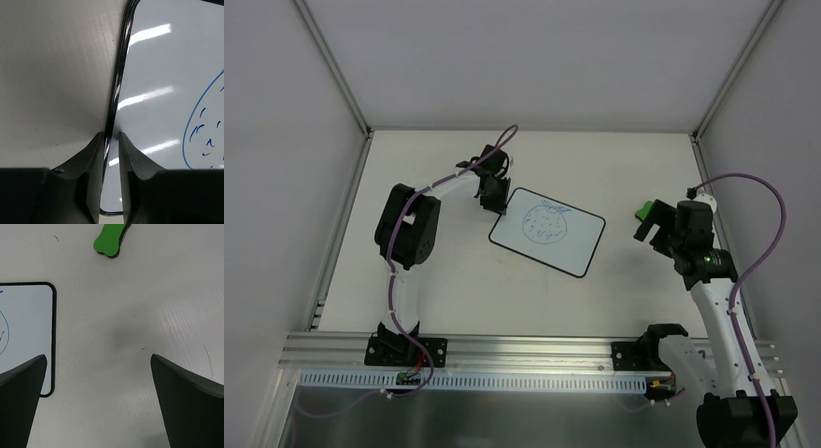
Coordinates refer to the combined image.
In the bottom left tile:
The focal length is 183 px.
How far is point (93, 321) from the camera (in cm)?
31.2
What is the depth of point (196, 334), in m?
0.273
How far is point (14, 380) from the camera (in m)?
0.098
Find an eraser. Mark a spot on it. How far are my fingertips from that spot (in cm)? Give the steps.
Where the fingertips would meet: pixel (97, 360), depth ≈ 14.9 cm
Eraser: pixel (112, 239), depth ≈ 28.0 cm
Forward = object depth − fingertip depth = 28.0 − 14.9 = 13.1 cm
Right of the fingertips ≈ 2.1 cm
Down from the fingertips ≈ -17.0 cm
Total distance = √(forward² + right² + down²) = √(13.1² + 2.1² + (-17.0)²) = 21.6 cm
